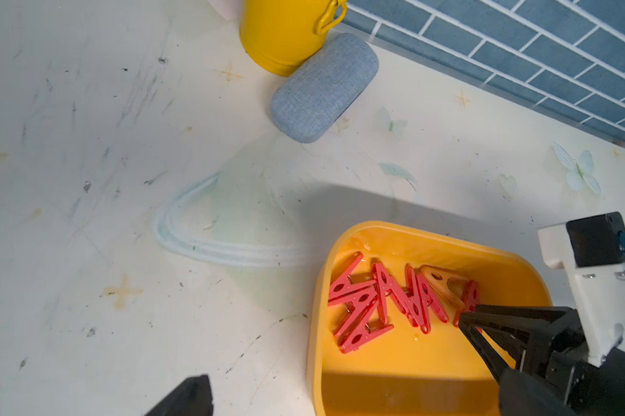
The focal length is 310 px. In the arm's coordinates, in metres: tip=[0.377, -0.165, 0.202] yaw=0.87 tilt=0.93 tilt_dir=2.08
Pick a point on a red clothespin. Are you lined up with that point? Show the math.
Red clothespin: pixel (360, 334)
Where the gripper would land, going straight down: (258, 351)
Offset right in the picture ≈ 0.089 m
Offset up in the picture ≈ 0.011 m
Picture right, in the arm's axes = (cos(yaw), sin(yaw)) = (cos(0.87), sin(0.87)) = (0.645, 0.764)
Picture up, in the arm's axes = (-sin(yaw), cos(yaw)) = (-0.764, 0.645)
Move = offset right × picture right + offset up × picture up = 0.089 × (0.645, 0.764) + 0.011 × (-0.764, 0.645) = (0.049, 0.075) m
Goal = tip + move = (0.377, -0.165) + (0.049, 0.075) = (0.426, -0.090) m
Distance to move = √(0.049² + 0.075²) = 0.090 m
Lined up (within 0.02 m)? 0.090 ≥ 0.02, so no
